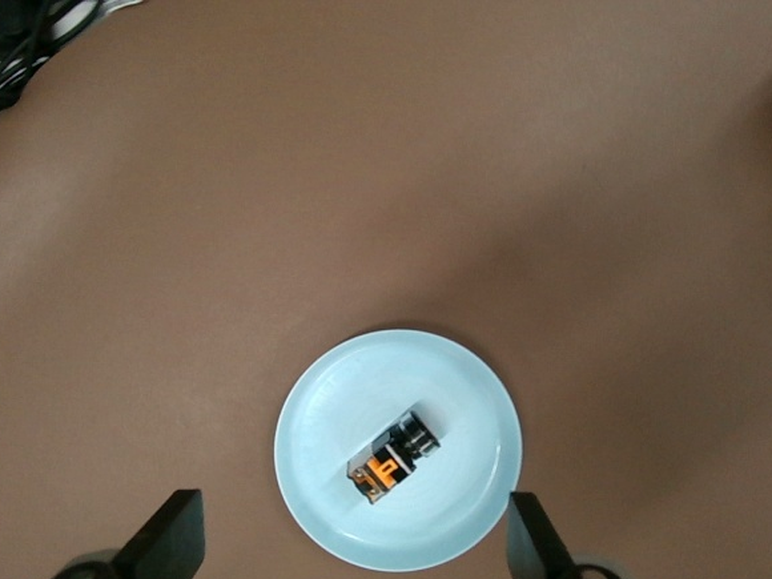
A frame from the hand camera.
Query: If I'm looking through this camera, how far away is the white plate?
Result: 39.4 cm
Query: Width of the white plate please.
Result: 18.6 cm
